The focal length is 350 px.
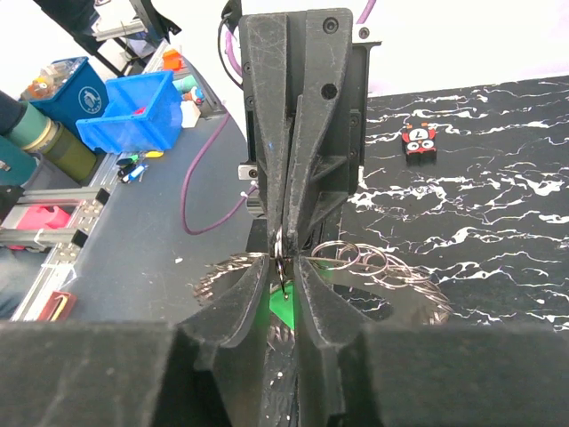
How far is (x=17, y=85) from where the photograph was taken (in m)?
2.02

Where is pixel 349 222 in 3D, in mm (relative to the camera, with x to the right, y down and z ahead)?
(104, 9, 560)

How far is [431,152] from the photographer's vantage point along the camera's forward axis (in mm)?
571

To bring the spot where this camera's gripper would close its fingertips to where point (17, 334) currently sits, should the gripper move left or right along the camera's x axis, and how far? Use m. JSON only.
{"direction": "left", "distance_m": 0.024}

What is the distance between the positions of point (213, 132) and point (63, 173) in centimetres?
172.4

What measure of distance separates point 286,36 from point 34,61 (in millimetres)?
2588

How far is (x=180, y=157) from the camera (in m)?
0.79

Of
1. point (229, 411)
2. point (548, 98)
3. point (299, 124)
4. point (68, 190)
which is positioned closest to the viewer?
point (229, 411)

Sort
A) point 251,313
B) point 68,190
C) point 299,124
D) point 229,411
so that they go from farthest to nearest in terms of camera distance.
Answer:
point 68,190
point 299,124
point 251,313
point 229,411

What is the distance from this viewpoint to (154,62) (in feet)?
3.34

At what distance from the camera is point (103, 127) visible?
2.561ft

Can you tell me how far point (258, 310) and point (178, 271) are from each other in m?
0.55

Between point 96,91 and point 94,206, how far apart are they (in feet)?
5.73

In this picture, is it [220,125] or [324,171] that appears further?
[220,125]

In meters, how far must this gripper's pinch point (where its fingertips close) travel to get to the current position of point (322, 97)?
0.08

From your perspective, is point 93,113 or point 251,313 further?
point 93,113

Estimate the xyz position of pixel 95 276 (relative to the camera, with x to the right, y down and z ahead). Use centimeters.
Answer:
(-36.5, 11.4, 66.7)

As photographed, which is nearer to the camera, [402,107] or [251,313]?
[251,313]

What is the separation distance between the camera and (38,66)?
2109 mm

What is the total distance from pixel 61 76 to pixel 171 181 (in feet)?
5.95

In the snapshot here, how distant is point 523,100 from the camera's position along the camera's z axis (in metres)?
0.59

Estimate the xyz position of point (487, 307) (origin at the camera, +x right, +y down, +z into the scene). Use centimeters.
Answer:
(25.4, 11.3, 43.2)

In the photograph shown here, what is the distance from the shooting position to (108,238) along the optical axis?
2.337ft

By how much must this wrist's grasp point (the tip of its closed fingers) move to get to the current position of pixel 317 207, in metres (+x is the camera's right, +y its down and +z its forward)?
(0.019, -0.025, 0.037)

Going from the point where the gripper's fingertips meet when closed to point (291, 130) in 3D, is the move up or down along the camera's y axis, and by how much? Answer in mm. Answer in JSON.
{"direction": "up", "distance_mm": 62}

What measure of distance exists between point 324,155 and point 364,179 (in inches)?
16.50

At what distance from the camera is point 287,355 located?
0.48m
